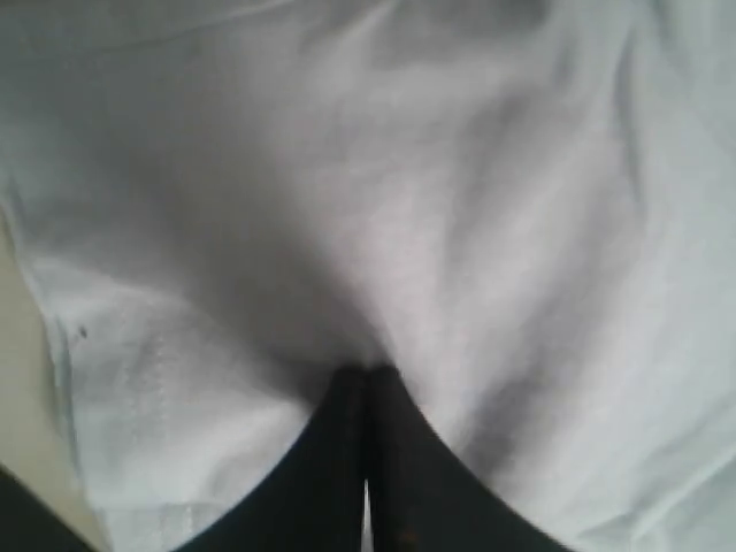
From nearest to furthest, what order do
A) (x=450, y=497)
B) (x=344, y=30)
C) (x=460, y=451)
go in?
(x=450, y=497), (x=344, y=30), (x=460, y=451)

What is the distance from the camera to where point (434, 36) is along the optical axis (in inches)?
3.85

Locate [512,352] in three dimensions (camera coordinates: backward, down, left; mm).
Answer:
(-125, 22, -32)

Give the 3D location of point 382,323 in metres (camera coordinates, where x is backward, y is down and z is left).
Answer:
(-0.117, 0.014, -0.003)

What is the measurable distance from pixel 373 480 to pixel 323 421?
0.017 m

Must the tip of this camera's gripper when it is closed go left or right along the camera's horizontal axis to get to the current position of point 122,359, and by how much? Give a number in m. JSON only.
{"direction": "left", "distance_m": 0.049}

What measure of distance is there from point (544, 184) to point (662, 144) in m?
0.023

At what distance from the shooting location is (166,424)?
0.118m

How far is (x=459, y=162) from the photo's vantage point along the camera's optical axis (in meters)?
0.107

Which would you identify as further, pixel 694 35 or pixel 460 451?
pixel 460 451

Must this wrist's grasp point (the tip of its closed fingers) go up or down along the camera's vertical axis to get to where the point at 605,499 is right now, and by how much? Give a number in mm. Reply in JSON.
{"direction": "down", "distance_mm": 30}

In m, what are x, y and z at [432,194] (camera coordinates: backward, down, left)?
(-0.108, -0.011, -0.013)

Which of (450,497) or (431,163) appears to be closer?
(450,497)

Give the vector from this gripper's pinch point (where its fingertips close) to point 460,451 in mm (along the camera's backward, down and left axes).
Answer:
(-13, 14, -23)

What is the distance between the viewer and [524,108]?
0.340ft

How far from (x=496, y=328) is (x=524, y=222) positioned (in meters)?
0.025

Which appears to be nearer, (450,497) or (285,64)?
(450,497)

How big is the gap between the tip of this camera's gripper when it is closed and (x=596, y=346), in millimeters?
52

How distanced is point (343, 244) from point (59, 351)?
0.061m

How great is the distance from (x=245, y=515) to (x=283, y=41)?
72 mm

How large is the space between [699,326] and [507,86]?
0.230ft

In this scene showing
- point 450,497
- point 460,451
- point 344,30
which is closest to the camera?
point 450,497

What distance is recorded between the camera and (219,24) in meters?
0.094

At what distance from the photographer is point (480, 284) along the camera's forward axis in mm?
117

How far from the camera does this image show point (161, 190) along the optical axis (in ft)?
0.340

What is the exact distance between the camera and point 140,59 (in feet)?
0.313

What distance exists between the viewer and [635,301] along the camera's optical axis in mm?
121
